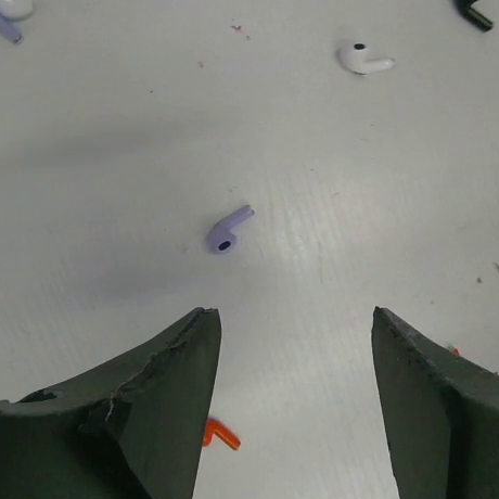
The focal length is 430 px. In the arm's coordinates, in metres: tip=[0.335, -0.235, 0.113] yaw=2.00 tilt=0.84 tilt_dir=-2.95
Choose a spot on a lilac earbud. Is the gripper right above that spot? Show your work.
Lilac earbud: pixel (221, 241)
Going straight down, the gripper lands at: (254, 284)
Error right in the image ≈ -0.018 m
Error up in the image ≈ 0.025 m
Image right, in the arm's axes = (cos(yaw), sin(yaw)) = (cos(2.00), sin(2.00)) = (-0.416, 0.909)
Image up, in the arm's axes = (-sin(yaw), cos(yaw)) = (-0.909, -0.416)
Move = error right × image right + error up × image up = -0.018 × (-0.416, 0.909) + 0.025 × (-0.909, -0.416) = (-0.015, -0.027) m
Target = tip + move = (0.335, -0.235) + (-0.015, -0.027) = (0.320, -0.262) m
Length of the move = √((-0.015)² + (-0.027)²) = 0.031 m
Lined up (within 0.02 m)? 0.031 ≥ 0.02, so no
